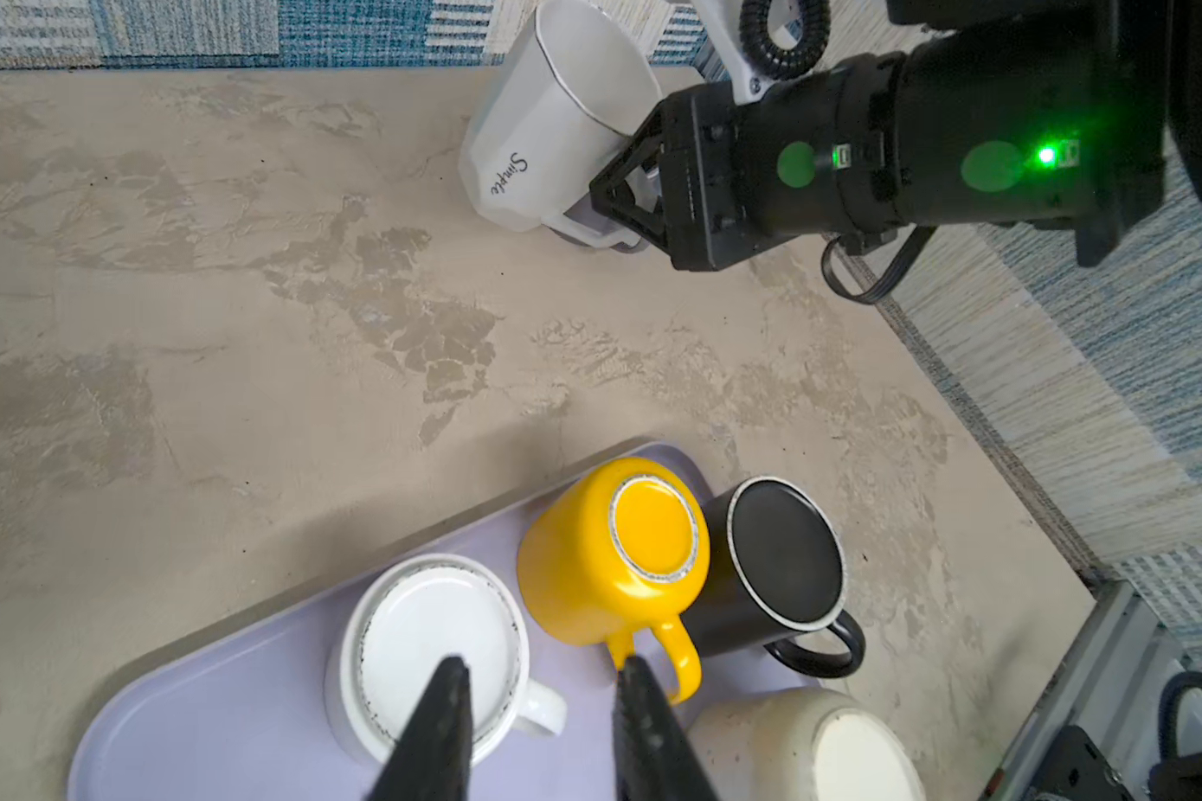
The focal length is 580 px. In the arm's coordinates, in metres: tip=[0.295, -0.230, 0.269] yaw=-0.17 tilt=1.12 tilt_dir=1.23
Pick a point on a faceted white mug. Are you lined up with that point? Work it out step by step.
Faceted white mug: pixel (543, 116)
Spot straight below the gripper: (368, 771)
Error right in the picture ~ 0.020 m
Error up in the picture ~ 0.248 m
Picture right, in the arm's axes = (cos(yaw), sin(yaw)) = (cos(-0.17), sin(-0.17)) = (0.986, -0.169)
Picture up, in the arm's axes = (-sin(yaw), cos(yaw)) = (0.169, 0.986)
Move = error right * picture right + error up * picture up = 0.020 * (0.986, -0.169) + 0.248 * (0.169, 0.986) = (0.062, 0.241) m
Goal = tip + move = (0.295, -0.230) + (0.062, 0.241) = (0.357, 0.011) m
Distance to move = sqrt(0.062**2 + 0.241**2) = 0.249 m
Lined up (within 0.02 m)? 0.249 >= 0.02, so no
